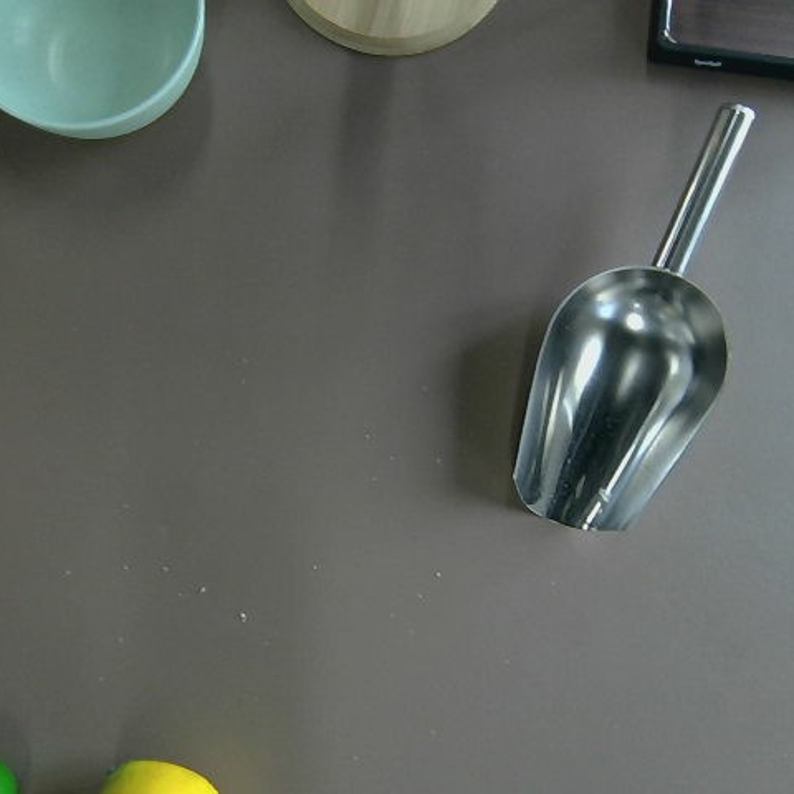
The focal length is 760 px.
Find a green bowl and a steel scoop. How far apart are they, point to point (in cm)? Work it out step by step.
Green bowl: pixel (76, 66), depth ≈ 44.5 cm
Steel scoop: pixel (632, 356), depth ≈ 41.7 cm
Offset across the image ≈ 35.7 cm
Depth offset = 44.5 - 41.7 = 2.8 cm
Total distance = √(offset across the image² + depth offset²) = √(35.7² + 2.8²) = 35.8 cm
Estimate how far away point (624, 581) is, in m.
0.433
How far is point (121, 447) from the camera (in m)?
0.438
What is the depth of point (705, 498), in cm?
43.6
